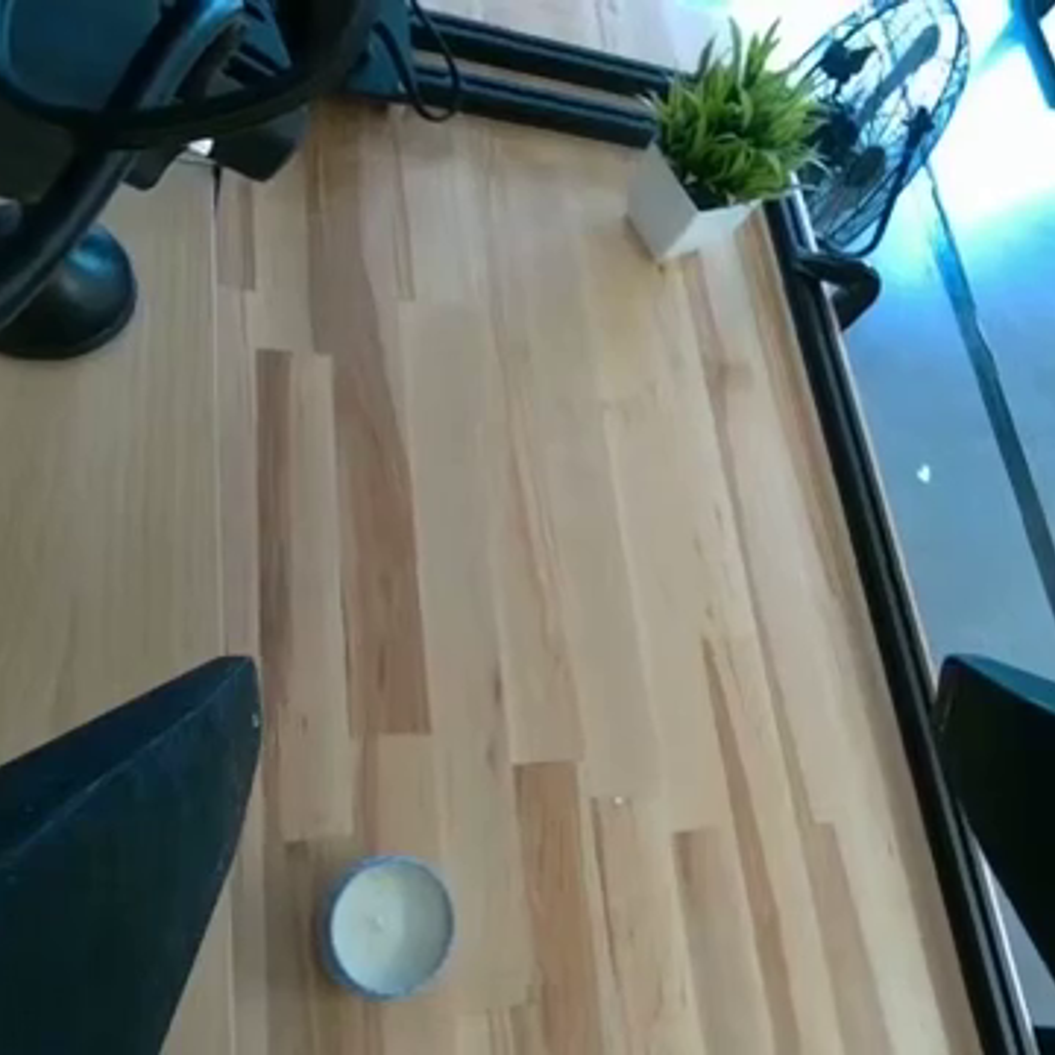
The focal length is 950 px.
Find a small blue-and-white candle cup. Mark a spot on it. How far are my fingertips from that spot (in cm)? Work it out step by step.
Where the fingertips would meet: at (619, 688), depth ~ 10.9 cm
Small blue-and-white candle cup: at (388, 921), depth ~ 44.1 cm
Ahead = object depth - fingertip depth = 44.1 - 10.9 = 33.2 cm
Right of the fingertips ~ -7.6 cm
Down from the fingertips ~ 16.6 cm
Total distance = sqrt(ahead**2 + right**2 + down**2) = sqrt(33.2**2 + (-7.6)**2 + 16.6**2) = 37.9 cm
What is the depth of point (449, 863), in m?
0.49
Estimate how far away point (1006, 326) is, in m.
2.33
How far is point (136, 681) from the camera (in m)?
0.33
